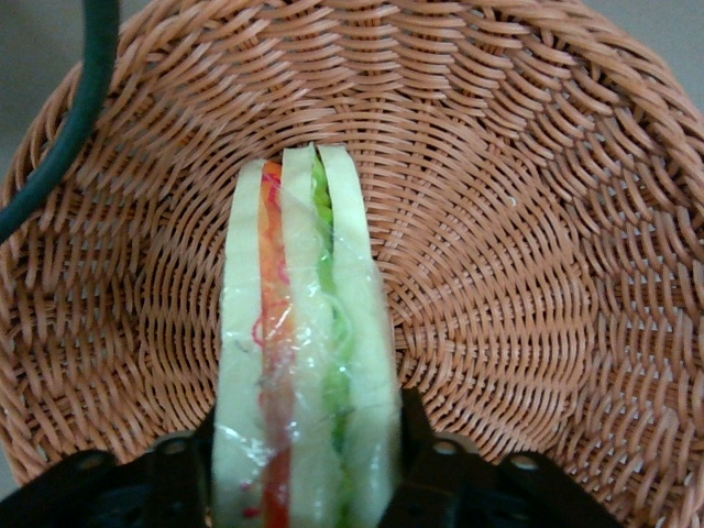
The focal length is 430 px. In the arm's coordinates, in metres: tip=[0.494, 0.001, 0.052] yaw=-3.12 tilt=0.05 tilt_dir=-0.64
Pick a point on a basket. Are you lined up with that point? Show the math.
Basket: pixel (524, 143)
Going straight down, the gripper lands at: (323, 406)
Error right in the image ≈ 0.084 m
Error up in the image ≈ 0.101 m
Image right, in the arm's axes = (cos(yaw), sin(yaw)) = (cos(-3.12), sin(-3.12)) = (-1.000, -0.022)
Image up, in the arm's axes = (-sin(yaw), cos(yaw)) = (0.022, -1.000)
Move = error right × image right + error up × image up = 0.084 × (-1.000, -0.022) + 0.101 × (0.022, -1.000) = (-0.082, -0.103) m
Goal = tip + move = (0.494, 0.001) + (-0.082, -0.103) = (0.412, -0.102) m
Distance to move = √((-0.082)² + (-0.103)²) = 0.132 m
Lined up (within 0.02 m)? 0.132 ≥ 0.02, so no
